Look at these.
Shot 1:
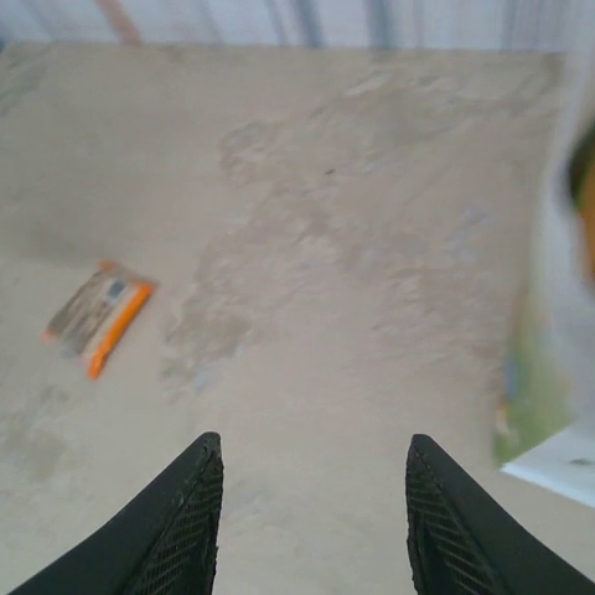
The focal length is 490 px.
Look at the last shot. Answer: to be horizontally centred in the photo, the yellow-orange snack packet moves right.
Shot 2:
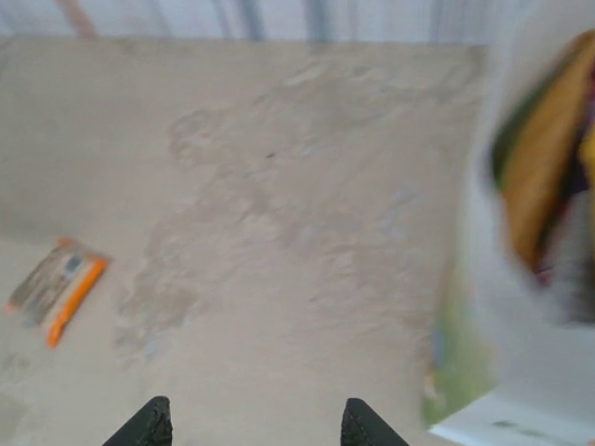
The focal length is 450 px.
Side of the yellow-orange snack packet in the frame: left.
